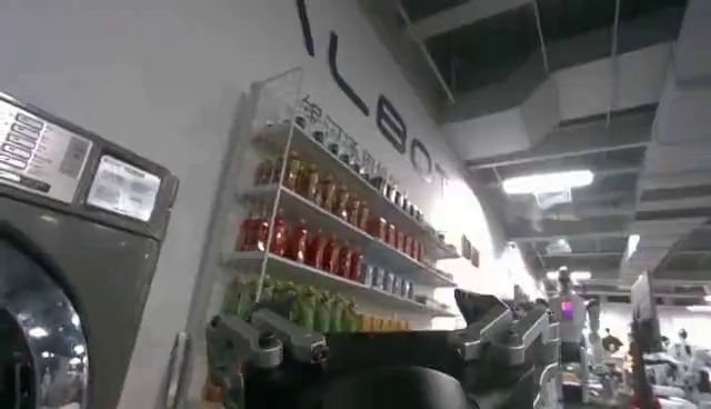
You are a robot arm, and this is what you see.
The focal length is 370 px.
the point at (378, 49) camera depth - 3.53m
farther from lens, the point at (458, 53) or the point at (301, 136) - The point at (458, 53)
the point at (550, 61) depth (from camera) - 4.25m
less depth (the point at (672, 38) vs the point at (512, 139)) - The point at (672, 38)
